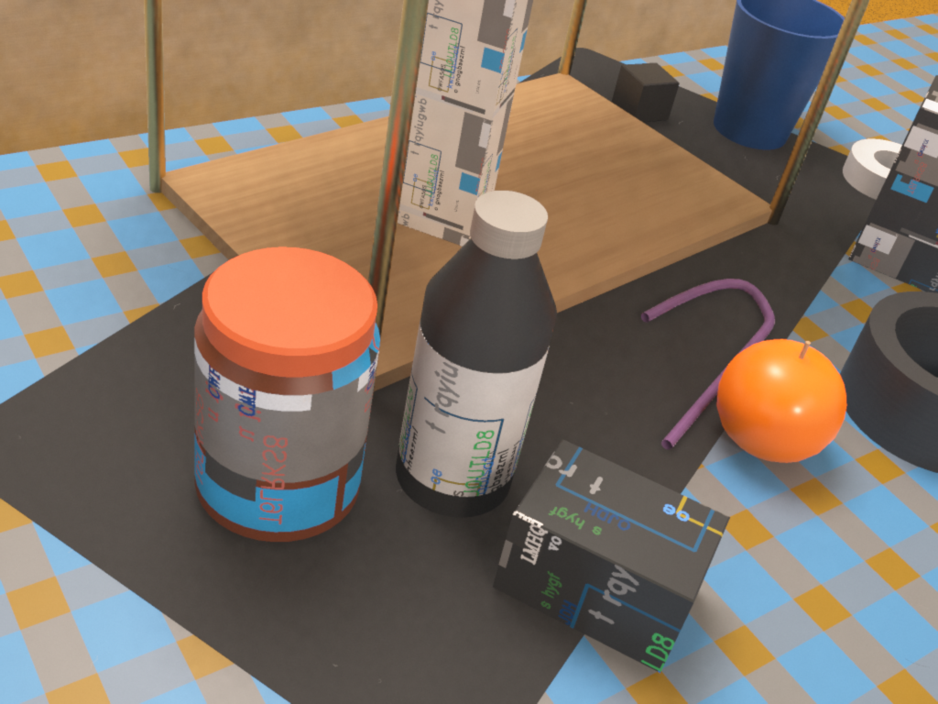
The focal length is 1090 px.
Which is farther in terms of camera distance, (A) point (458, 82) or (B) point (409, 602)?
(A) point (458, 82)

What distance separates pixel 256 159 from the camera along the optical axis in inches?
27.92

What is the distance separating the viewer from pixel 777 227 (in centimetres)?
77.0

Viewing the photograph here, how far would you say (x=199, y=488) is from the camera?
0.49 meters

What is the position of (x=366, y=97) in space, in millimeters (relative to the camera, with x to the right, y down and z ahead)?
(-110, -273, 1168)

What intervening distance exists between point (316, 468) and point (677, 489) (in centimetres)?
19.8

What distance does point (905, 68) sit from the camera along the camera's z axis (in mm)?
1035

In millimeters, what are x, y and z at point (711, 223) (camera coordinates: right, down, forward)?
(165, -87, 740)

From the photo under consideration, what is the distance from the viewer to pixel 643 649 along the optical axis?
0.47 m

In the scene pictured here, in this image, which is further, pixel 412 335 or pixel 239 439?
pixel 412 335

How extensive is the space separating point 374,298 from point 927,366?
38.5cm

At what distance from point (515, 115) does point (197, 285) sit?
304mm

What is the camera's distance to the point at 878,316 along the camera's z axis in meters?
0.62

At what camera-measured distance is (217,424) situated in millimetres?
447

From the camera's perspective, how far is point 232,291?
0.44 meters

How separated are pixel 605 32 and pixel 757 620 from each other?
0.95 meters

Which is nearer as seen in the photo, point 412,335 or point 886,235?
point 412,335
